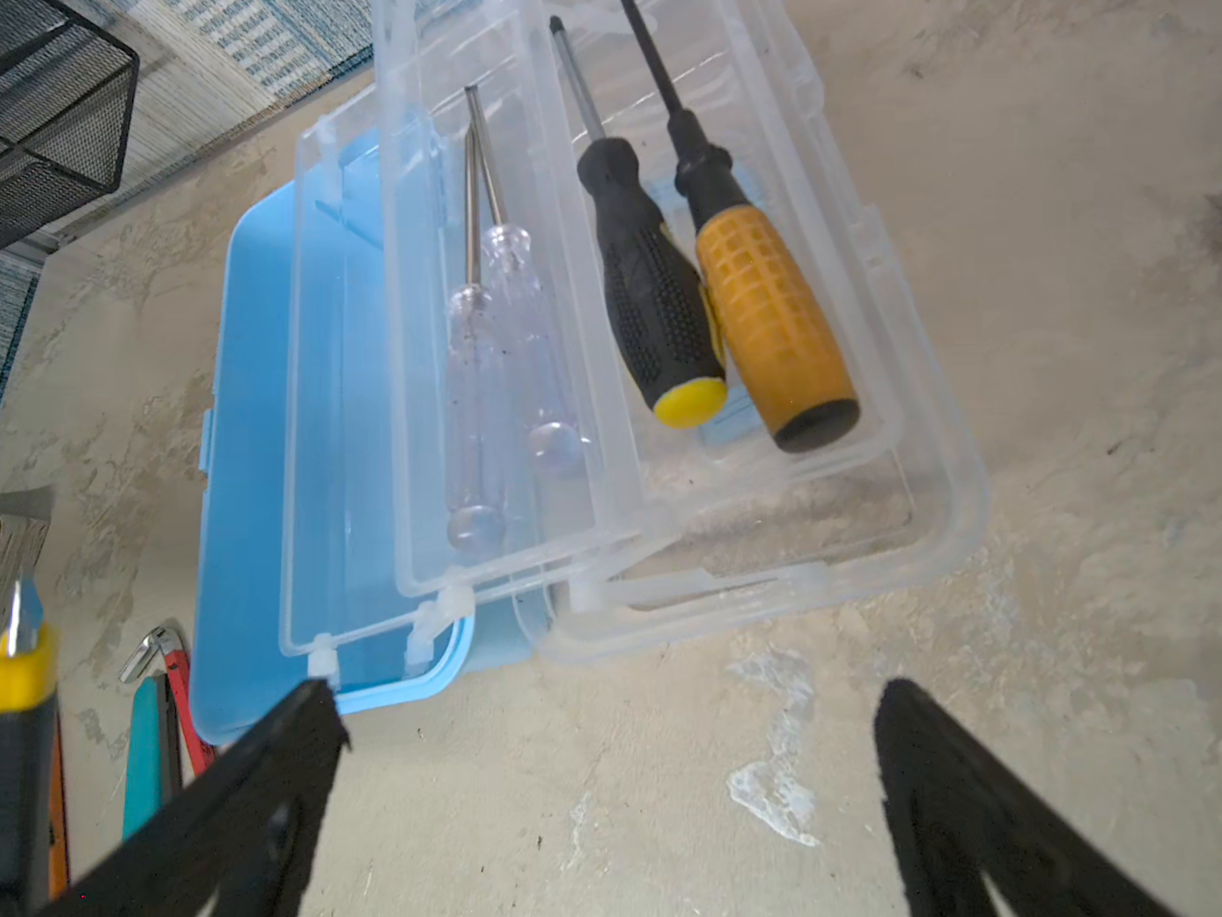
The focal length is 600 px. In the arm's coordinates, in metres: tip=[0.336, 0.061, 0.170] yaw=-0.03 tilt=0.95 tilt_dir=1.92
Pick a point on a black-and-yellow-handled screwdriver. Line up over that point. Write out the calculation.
Black-and-yellow-handled screwdriver: pixel (653, 289)
Spot straight below the gripper: (792, 677)
Error right in the image ≈ 0.006 m (measured parallel to the ground, though from here the point appears left of the landing spot)
Error up in the image ≈ 0.082 m
Image right, in the arm's axes = (cos(yaw), sin(yaw)) = (cos(-0.03), sin(-0.03)) = (1.000, -0.030)
Image up, in the arm's axes = (-sin(yaw), cos(yaw)) = (0.030, 1.000)
Move = error right × image right + error up × image up = 0.006 × (1.000, -0.030) + 0.082 × (0.030, 1.000) = (0.008, 0.082) m
Target = tip + move = (0.336, 0.061) + (0.008, 0.082) = (0.344, 0.143) m
Length of the move = √(0.008² + 0.082²) = 0.082 m
Lined up before the move (within 0.02 m)? 0.082 ≥ 0.02, so no
